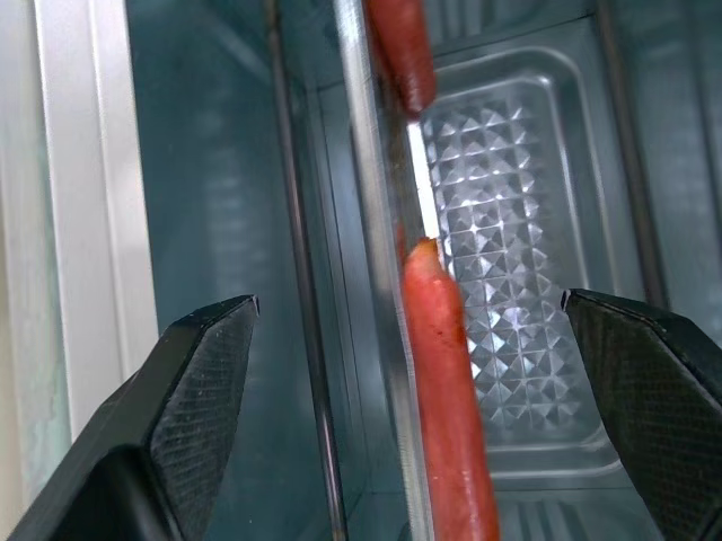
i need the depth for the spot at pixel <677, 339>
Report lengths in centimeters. 6.8
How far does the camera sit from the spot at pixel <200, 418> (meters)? 0.069
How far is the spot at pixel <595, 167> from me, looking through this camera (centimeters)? 28.0
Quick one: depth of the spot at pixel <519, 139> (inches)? 11.8
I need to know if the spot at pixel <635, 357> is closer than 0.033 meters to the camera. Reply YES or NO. NO
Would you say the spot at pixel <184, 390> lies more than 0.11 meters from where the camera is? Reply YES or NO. NO
